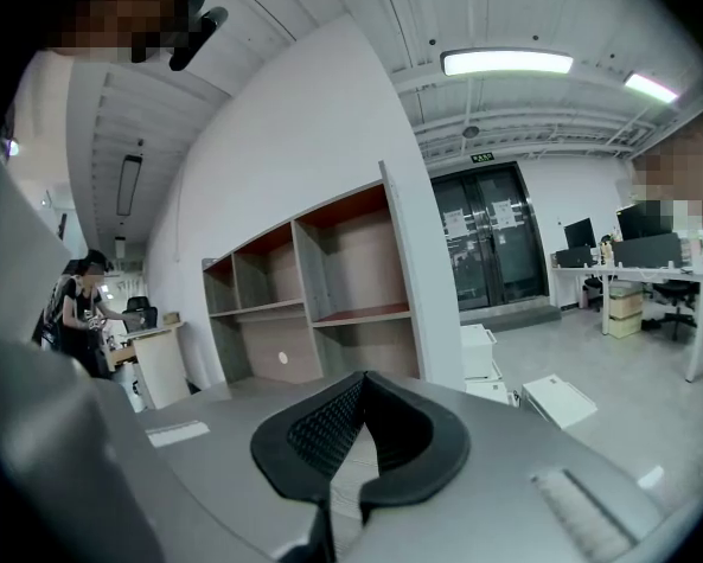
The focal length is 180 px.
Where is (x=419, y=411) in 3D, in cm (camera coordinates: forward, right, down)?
(6.1, 2.7, 5.4)

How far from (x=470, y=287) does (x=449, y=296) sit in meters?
2.788

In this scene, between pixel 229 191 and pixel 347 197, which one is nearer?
pixel 347 197

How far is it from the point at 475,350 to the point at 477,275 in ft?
6.891

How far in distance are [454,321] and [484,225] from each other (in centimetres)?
298.4

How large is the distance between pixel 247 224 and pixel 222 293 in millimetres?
346

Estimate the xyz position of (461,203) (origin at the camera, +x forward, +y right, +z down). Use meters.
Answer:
(2.577, 1.845, -1.343)

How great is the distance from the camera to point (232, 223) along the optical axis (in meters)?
0.788

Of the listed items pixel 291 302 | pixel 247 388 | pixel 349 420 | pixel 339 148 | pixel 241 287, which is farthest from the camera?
pixel 247 388

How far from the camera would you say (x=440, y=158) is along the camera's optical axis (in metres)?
2.248

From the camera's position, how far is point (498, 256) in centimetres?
237.1

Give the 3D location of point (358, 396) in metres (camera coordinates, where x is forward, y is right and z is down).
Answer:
(0.095, 0.003, 0.068)

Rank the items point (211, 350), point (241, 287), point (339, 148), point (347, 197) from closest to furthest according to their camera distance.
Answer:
point (347, 197)
point (339, 148)
point (241, 287)
point (211, 350)

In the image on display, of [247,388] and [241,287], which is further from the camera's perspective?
[247,388]

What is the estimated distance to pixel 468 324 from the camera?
2.535 meters

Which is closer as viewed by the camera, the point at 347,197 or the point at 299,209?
the point at 347,197

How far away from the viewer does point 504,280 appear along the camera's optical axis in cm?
234.0

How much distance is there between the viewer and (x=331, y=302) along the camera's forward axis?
52.6cm

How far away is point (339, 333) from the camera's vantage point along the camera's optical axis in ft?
1.758

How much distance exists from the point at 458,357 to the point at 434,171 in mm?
3217

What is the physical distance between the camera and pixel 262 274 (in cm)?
67.5

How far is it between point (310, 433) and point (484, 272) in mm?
3273

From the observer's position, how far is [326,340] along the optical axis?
472mm
